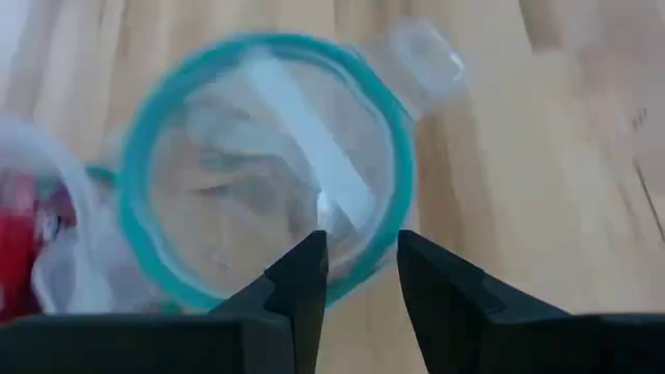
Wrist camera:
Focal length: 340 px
Depth reading at the spot at [433, 291]? Answer in millimeters. 78 mm
What's the distance between the spot at [190, 96] and the spot at [178, 34]? Answer in millimeters. 173 mm
Please determine how far apart the spot at [433, 291] and the spot at [554, 187] are. Answer in millimeters. 166 mm
